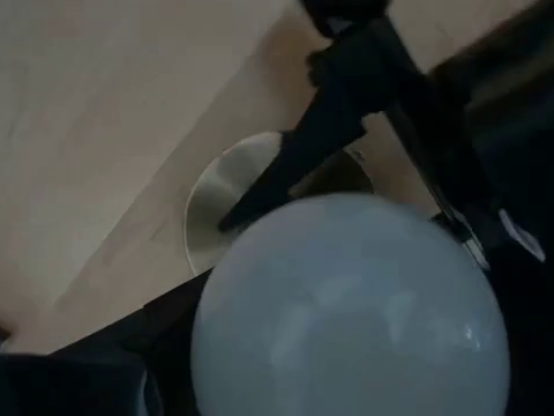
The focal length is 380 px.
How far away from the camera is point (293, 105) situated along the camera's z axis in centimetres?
19.6

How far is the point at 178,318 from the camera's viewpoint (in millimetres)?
72

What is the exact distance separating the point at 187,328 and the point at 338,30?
9.8 cm

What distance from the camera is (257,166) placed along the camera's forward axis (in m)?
0.196

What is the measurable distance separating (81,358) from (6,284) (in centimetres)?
17.6

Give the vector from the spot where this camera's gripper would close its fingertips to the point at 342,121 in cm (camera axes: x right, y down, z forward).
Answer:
(0.2, -4.7, 1.5)

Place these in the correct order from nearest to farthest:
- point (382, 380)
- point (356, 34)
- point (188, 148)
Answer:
point (382, 380), point (356, 34), point (188, 148)

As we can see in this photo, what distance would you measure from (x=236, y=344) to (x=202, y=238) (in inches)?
5.26

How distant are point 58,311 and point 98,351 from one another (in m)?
0.158

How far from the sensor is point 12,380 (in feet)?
0.128

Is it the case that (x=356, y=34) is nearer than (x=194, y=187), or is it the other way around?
(x=356, y=34)

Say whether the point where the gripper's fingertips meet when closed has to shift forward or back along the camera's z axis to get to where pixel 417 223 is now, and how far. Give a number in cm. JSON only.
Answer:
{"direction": "back", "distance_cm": 3.7}

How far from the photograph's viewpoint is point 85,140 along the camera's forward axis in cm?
18.8

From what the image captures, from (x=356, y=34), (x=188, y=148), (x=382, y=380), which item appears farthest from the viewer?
(x=188, y=148)

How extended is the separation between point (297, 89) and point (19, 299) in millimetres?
172

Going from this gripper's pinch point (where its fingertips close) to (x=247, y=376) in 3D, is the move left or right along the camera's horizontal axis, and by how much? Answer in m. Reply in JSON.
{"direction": "left", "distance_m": 0.025}

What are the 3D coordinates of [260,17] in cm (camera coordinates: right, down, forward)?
(-0.8, -9.6, 19.0)

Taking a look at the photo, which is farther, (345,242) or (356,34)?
(356,34)

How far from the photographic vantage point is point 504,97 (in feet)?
0.237

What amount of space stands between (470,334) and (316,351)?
0.027m

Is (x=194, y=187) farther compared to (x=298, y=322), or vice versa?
(x=194, y=187)

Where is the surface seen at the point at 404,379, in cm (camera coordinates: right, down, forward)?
(2.1, 2.8, 6.0)

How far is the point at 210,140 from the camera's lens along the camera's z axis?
194mm

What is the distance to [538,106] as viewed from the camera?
0.221 feet

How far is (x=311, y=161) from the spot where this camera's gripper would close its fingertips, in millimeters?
47

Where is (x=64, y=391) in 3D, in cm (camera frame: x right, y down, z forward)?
(-2.4, 2.1, 4.5)

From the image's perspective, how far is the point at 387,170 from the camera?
20.2 cm
